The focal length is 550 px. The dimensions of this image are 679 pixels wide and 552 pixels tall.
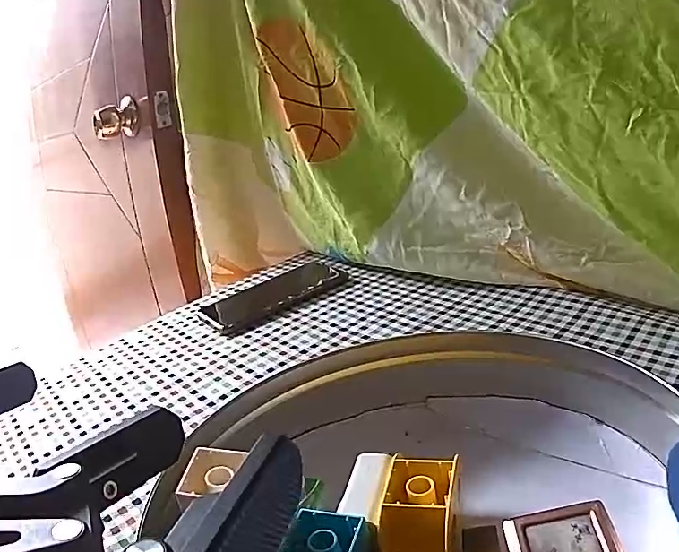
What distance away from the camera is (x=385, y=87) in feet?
1.722

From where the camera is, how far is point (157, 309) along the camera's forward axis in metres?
0.957

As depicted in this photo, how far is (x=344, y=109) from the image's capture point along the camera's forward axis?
0.565m

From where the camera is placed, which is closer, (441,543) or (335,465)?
(441,543)

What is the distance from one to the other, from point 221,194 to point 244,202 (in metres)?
0.035

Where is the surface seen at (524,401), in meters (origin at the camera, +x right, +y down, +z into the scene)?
(0.112, 0.077, 0.318)

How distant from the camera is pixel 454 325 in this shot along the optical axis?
0.476 m

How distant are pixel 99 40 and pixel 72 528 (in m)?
0.915

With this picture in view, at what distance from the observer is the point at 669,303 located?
418 mm

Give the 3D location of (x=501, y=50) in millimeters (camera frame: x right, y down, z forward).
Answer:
(127, -191, 422)

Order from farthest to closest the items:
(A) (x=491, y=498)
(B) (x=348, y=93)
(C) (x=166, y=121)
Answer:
(C) (x=166, y=121), (B) (x=348, y=93), (A) (x=491, y=498)

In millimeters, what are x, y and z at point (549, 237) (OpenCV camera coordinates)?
(190, -36, 475)

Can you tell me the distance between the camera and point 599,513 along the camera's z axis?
18.5cm

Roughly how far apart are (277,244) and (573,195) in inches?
16.33

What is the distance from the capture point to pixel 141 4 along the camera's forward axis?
698 millimetres

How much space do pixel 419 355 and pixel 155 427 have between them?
21.0 cm

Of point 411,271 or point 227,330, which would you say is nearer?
point 227,330

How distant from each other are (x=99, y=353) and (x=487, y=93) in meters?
0.455

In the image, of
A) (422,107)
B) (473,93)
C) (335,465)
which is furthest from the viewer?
(422,107)

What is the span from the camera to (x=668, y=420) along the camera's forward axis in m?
0.235

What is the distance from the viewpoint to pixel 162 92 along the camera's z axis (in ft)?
2.467

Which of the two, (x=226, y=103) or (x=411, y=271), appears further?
(x=226, y=103)

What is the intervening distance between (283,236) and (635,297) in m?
0.445
